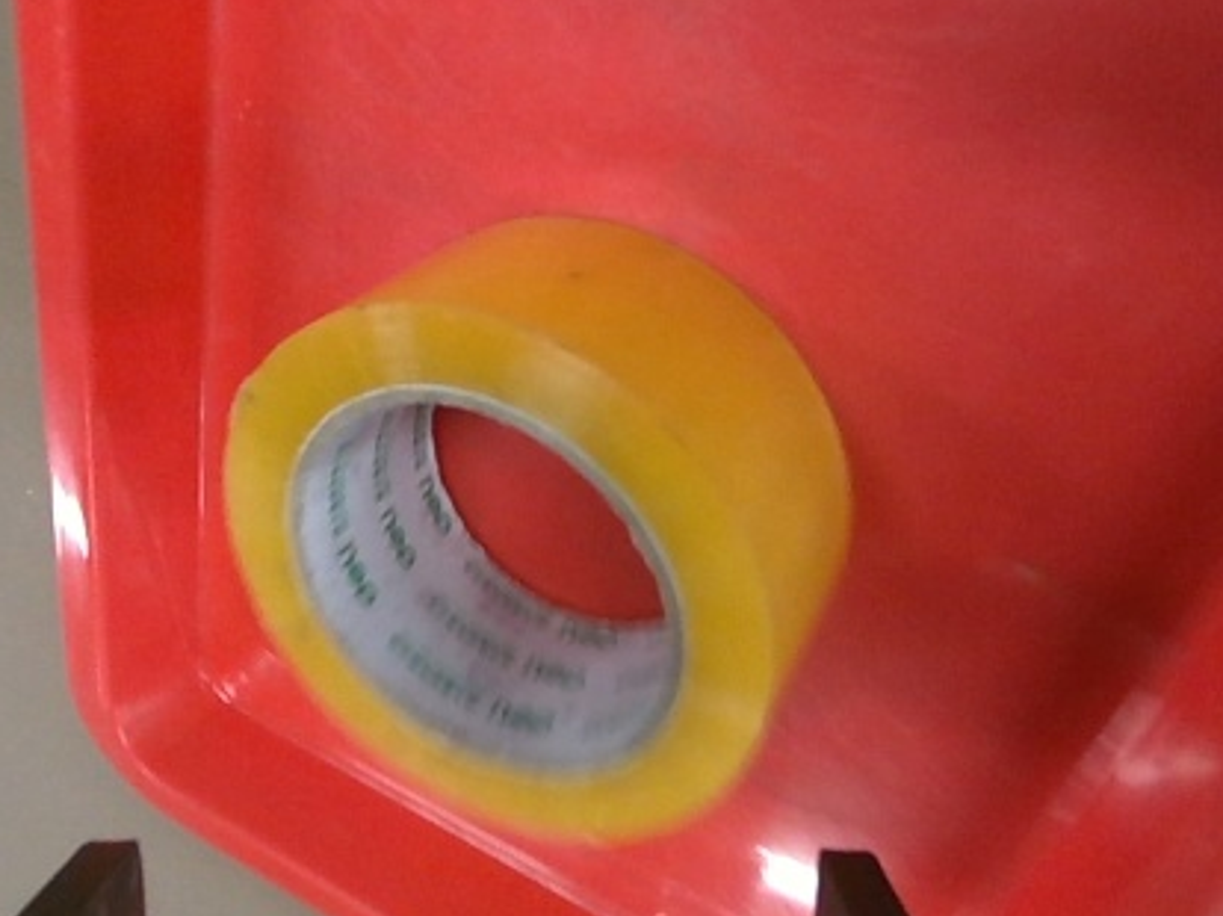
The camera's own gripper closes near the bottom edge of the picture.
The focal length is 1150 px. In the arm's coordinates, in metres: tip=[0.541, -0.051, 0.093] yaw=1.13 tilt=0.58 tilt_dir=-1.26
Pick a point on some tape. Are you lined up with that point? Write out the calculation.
Tape: at (550, 719)
Where the gripper would land: (707, 545)
Gap right in the image ~ -0.020 m
Gap up in the image ~ -0.027 m
Image right, in the arm's axes = (cos(yaw), sin(yaw)) = (cos(1.13), sin(1.13)) = (0.427, 0.904)
Image up, in the arm's axes = (-sin(yaw), cos(yaw)) = (-0.904, 0.427)
Move = gap right * image right + gap up * image up = -0.020 * (0.427, 0.904) + (-0.027) * (-0.904, 0.427) = (0.016, -0.030) m
Goal = tip + move = (0.541, -0.051) + (0.016, -0.030) = (0.557, -0.081) m
Distance to move = sqrt(0.016**2 + (-0.030)**2) = 0.034 m
Lined up (within 0.02 m)? 0.034 >= 0.02, so no
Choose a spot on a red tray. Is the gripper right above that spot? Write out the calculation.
Red tray: at (1070, 78)
Where the gripper would land: (707, 545)
Gap right in the image ~ 0.053 m
Gap up in the image ~ 0.099 m
Image right, in the arm's axes = (cos(yaw), sin(yaw)) = (cos(1.13), sin(1.13)) = (0.427, 0.904)
Image up, in the arm's axes = (-sin(yaw), cos(yaw)) = (-0.904, 0.427)
Move = gap right * image right + gap up * image up = 0.053 * (0.427, 0.904) + 0.099 * (-0.904, 0.427) = (-0.067, 0.090) m
Goal = tip + move = (0.541, -0.051) + (-0.067, 0.090) = (0.474, 0.039) m
Distance to move = sqrt((-0.067)**2 + 0.090**2) = 0.112 m
Lined up (within 0.02 m)? 0.112 >= 0.02, so no
